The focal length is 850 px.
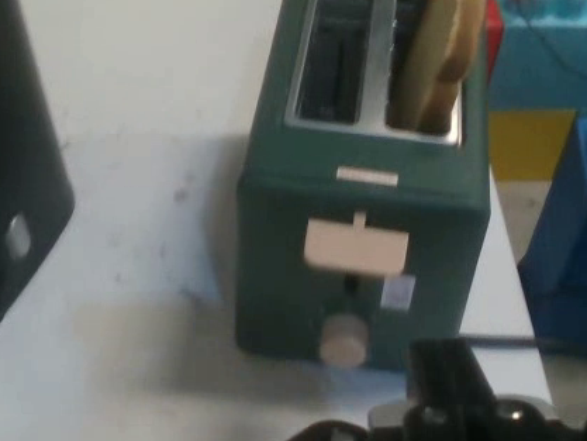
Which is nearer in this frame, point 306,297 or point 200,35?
point 306,297

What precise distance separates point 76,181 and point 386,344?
0.267 meters

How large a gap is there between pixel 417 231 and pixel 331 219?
1.68 inches

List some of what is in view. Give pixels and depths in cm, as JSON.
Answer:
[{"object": "toaster", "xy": [363, 233], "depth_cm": 42.0}, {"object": "toast", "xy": [448, 42], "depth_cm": 42.8}]

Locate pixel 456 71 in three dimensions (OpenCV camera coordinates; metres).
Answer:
(0.082, -0.075, 0.430)

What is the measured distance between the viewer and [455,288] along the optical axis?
0.447 m

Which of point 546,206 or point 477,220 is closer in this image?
point 477,220

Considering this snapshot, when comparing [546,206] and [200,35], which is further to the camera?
[546,206]

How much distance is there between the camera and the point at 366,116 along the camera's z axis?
0.446m

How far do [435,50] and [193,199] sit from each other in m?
0.232

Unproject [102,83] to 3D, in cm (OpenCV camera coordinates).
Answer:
(-15.5, -11.1, 69.6)

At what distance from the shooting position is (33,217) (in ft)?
1.778

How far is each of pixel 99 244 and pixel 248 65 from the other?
0.226 metres

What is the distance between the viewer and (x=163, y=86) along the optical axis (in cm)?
69.7

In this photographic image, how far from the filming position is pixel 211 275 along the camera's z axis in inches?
22.35

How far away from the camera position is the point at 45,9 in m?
0.760

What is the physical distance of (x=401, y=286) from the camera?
1.482ft

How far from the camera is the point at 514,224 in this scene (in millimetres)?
1396
